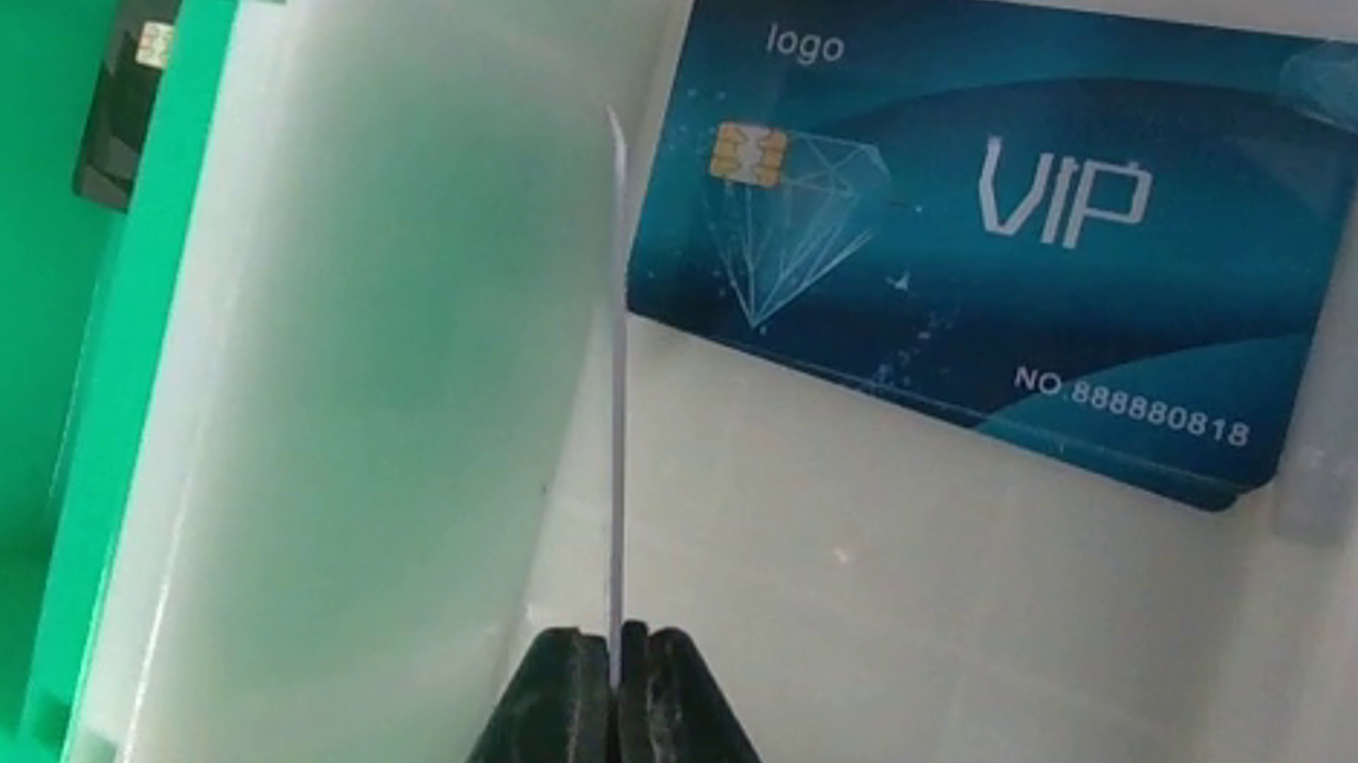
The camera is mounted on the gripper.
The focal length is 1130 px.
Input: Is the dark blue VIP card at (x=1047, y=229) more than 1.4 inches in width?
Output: yes
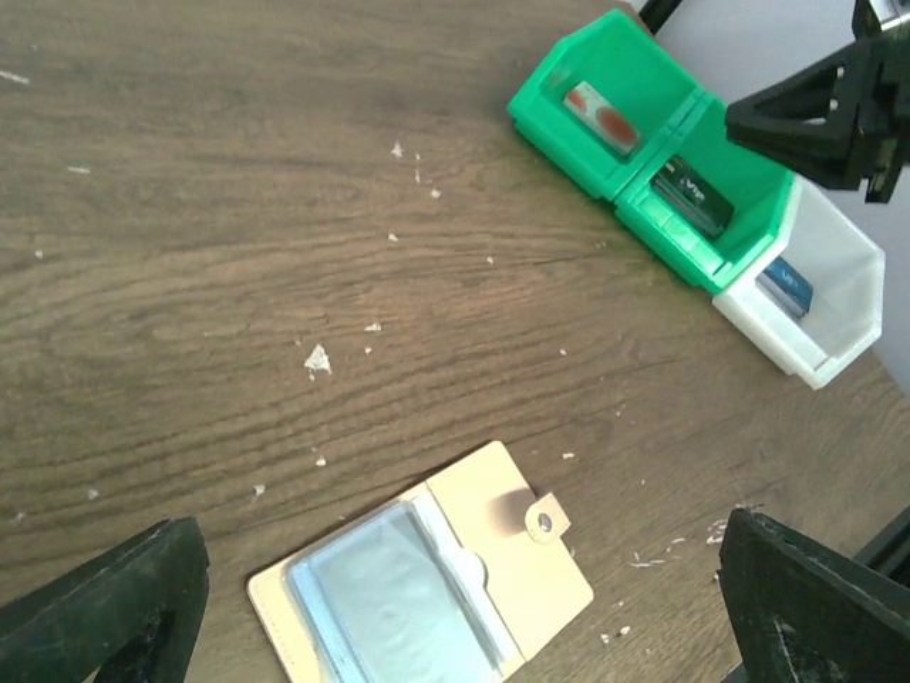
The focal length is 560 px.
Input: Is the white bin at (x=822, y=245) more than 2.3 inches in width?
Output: yes
